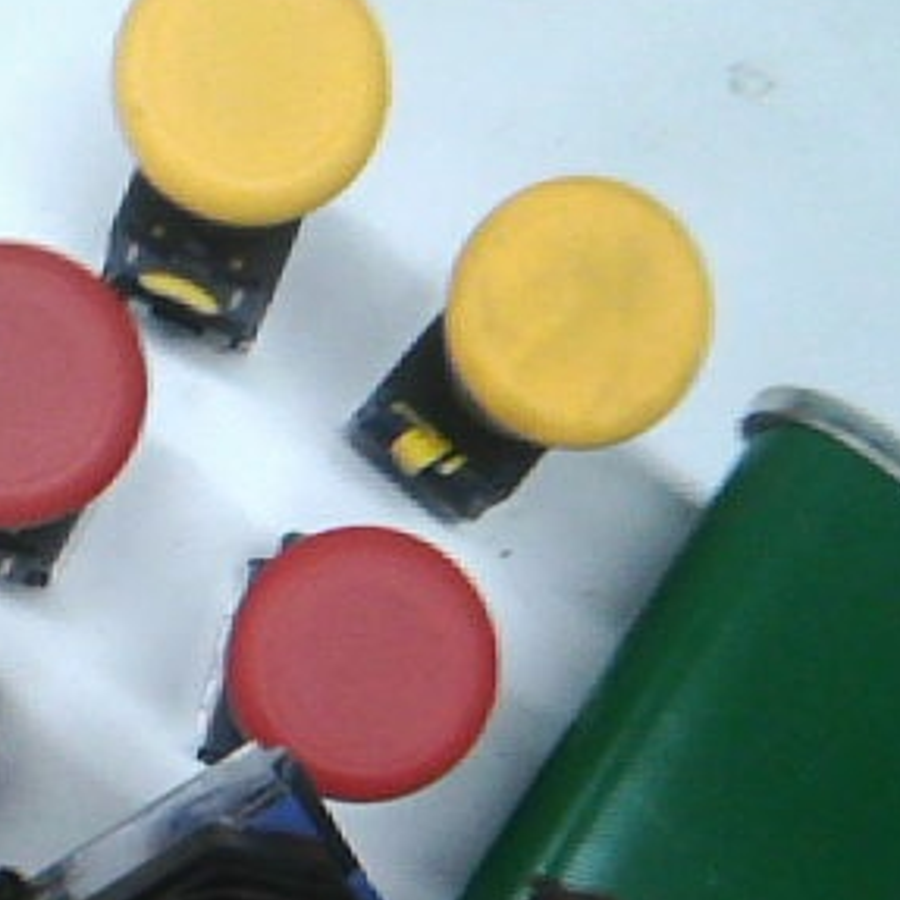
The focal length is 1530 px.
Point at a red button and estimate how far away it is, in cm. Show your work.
Position in the image: (4, 377)
Edge pixels: (4, 243), (4, 528)
Span in the image = 528 - 243 = 285 px
True span ≈ 3.8 cm
Distance = focal length · true span / span in the image = 1530 · 3.8 / 285 = 20.4 cm
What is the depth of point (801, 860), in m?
0.221
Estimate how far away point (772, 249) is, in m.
0.299
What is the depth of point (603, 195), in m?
0.215
